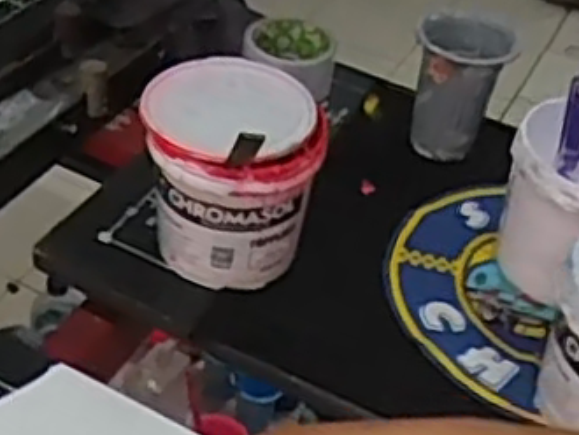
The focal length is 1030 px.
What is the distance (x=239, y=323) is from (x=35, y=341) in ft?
3.514

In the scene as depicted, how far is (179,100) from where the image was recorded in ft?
2.598

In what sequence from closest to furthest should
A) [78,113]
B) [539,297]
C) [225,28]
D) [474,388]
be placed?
[474,388], [539,297], [78,113], [225,28]

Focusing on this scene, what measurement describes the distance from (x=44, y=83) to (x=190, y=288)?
0.313 m

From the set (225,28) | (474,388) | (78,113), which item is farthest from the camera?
(225,28)

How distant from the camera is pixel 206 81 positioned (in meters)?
0.794

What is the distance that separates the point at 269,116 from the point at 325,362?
0.186 metres

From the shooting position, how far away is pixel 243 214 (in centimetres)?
74.5

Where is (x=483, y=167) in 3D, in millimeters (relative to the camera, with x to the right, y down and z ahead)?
(188, -49, 1019)

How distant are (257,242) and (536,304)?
0.763 feet

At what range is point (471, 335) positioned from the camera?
79.4cm

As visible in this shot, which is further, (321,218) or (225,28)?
(225,28)

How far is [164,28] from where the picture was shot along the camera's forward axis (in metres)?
1.042

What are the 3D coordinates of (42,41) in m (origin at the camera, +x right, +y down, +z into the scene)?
(-0.239, -0.171, 0.982)

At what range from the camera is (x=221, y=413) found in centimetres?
162.5

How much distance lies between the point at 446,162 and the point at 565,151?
0.232 m

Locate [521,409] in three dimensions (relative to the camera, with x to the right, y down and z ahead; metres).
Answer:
(0.162, 0.134, 0.744)

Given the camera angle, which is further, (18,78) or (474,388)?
(18,78)

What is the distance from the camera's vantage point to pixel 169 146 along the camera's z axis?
72.1cm

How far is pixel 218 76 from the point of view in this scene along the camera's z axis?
2.617ft

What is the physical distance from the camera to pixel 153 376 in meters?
1.568

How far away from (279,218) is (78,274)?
16.3 centimetres
